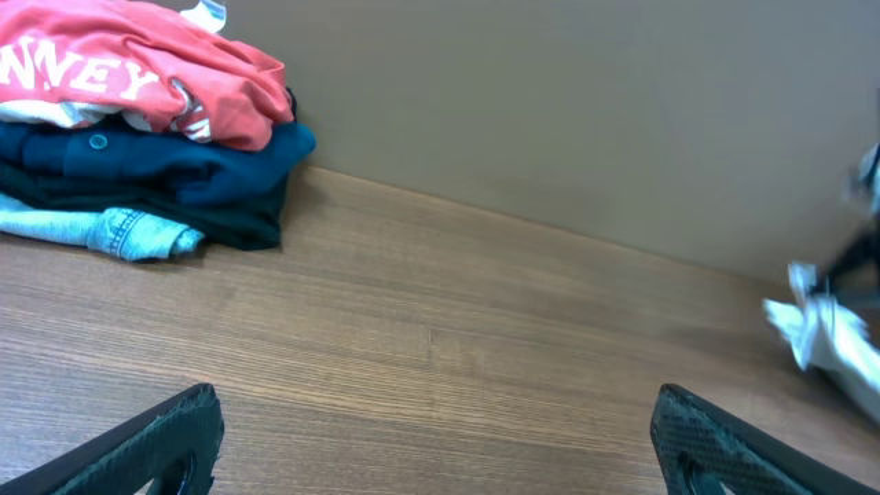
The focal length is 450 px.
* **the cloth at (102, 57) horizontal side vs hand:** Left.
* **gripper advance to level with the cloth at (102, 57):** 12.0 inches.
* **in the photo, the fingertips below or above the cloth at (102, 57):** Below.
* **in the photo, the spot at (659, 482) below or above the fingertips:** Below.
